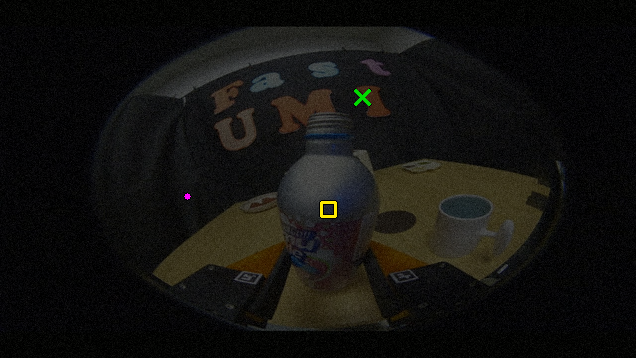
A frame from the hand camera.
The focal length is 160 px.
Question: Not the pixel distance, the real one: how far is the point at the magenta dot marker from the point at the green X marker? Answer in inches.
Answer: roughly 44.3 inches

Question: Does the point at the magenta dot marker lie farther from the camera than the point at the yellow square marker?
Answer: yes

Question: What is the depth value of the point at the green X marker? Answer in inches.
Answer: roughly 26.3 inches

